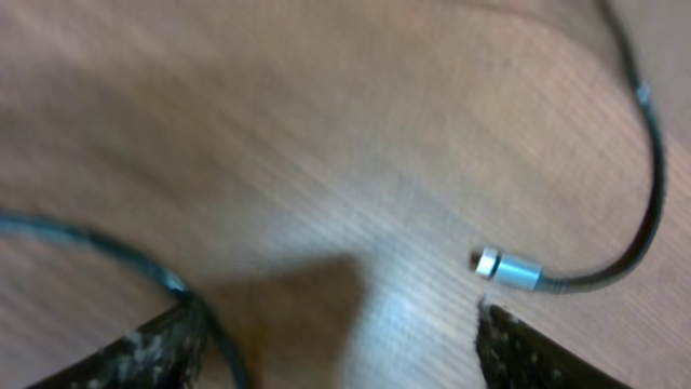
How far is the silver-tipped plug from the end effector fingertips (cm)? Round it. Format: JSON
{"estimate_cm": 10}
